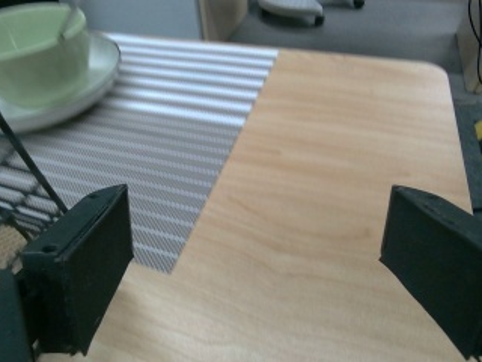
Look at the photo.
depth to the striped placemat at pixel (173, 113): 31.7 centimetres
